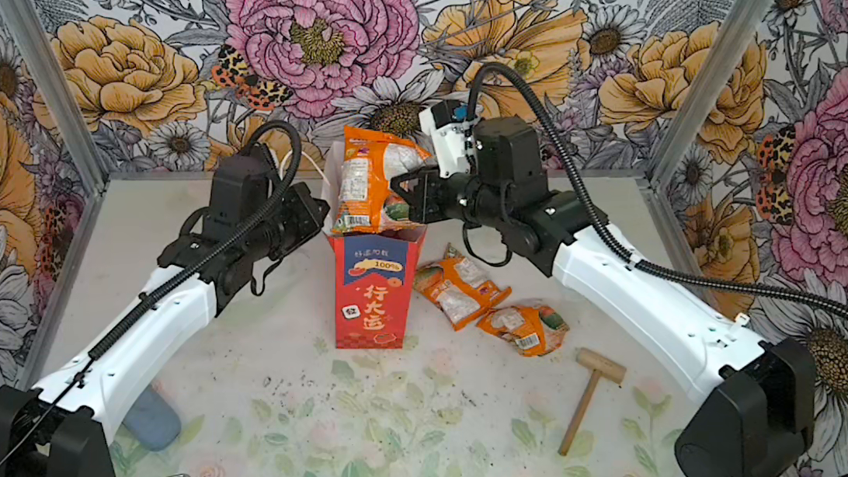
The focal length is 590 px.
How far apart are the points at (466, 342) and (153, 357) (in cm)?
60.1
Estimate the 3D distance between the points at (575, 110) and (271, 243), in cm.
74.9
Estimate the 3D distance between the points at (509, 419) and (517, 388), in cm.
5.1
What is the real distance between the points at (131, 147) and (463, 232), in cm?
80.0
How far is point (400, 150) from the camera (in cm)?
80.0
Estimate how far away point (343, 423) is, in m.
0.902
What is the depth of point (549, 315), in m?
0.922
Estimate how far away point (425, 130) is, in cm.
73.3
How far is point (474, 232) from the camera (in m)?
0.719
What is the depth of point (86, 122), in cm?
117.0
